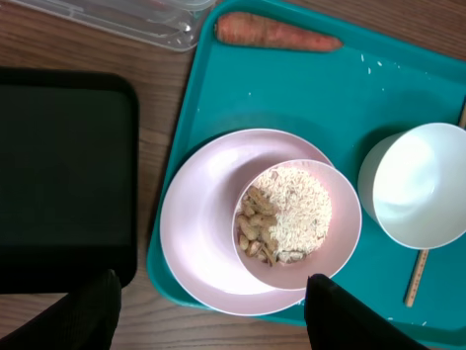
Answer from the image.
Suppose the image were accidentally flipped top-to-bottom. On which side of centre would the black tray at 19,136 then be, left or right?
left
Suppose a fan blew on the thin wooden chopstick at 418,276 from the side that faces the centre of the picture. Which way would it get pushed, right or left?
right
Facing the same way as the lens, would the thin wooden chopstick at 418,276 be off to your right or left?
right
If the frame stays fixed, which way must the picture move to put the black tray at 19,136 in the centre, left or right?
right
